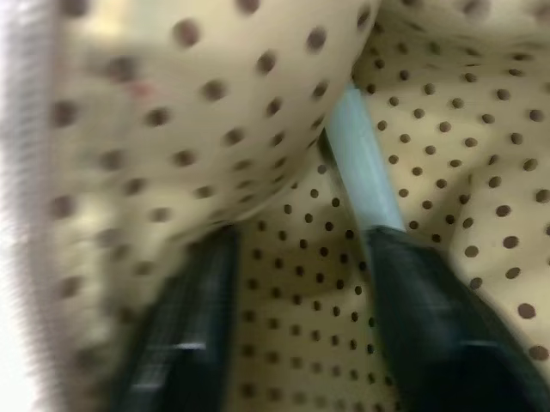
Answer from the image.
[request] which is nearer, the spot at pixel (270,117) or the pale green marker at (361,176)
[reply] The spot at pixel (270,117).
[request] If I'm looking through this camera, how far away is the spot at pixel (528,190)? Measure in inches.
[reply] 3.9in.
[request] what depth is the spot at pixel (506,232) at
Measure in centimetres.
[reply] 9.8cm.
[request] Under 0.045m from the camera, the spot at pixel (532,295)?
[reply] No.
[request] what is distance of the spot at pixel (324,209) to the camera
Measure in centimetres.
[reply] 12.1cm.
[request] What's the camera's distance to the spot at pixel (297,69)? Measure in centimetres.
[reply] 6.7cm.
